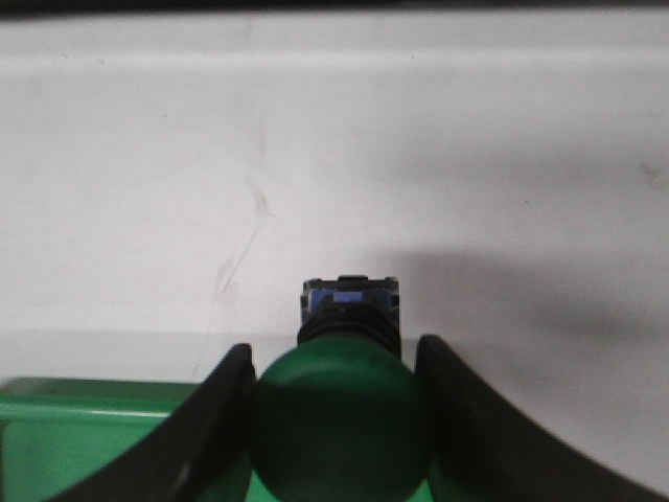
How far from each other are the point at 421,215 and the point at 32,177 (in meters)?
0.186

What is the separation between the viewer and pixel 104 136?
245mm

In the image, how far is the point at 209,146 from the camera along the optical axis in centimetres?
24.1

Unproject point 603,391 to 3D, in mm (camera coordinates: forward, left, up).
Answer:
(231, -121, -68)

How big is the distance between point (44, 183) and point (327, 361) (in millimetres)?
210

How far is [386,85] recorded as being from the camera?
0.231 meters

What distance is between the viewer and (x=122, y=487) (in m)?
0.064

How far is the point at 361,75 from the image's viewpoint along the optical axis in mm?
232

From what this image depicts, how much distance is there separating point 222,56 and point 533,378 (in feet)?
0.666

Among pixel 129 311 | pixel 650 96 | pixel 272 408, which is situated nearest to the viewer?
pixel 272 408

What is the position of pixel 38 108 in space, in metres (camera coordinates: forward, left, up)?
(0.247, 0.140, 0.062)

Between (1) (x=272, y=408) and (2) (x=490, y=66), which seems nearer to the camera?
(1) (x=272, y=408)

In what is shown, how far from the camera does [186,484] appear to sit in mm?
65

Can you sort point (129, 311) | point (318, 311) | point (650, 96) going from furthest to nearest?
point (129, 311), point (650, 96), point (318, 311)

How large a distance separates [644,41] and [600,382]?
148 millimetres

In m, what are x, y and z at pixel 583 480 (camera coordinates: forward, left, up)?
(0.063, -0.031, -0.029)

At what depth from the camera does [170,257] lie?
24.5cm

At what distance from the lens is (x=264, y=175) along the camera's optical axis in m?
0.239

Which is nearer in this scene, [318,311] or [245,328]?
[318,311]

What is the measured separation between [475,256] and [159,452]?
7.24 inches

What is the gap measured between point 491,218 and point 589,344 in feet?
0.231

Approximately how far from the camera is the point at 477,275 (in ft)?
0.764
